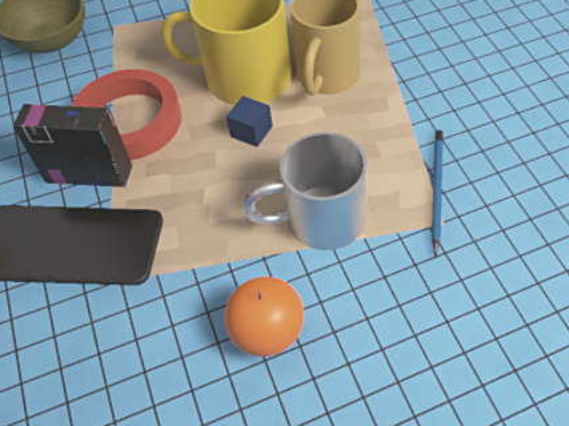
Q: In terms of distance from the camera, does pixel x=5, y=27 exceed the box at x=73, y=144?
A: Yep.
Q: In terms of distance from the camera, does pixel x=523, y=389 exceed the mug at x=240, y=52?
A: Nope.
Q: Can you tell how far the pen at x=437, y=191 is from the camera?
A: ~657 mm.
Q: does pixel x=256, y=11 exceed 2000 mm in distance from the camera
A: Nope.
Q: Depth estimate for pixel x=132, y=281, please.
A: ~633 mm.
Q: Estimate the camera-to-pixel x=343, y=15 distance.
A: ~737 mm.
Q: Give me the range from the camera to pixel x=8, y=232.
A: ~673 mm.
